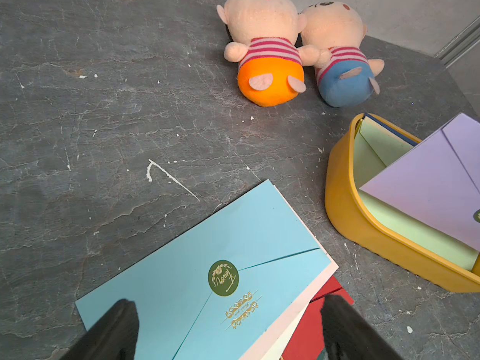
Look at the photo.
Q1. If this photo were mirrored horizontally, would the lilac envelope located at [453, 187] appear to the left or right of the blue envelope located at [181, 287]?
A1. left

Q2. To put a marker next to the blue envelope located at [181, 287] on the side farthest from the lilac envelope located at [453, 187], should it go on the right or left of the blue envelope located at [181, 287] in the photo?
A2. left

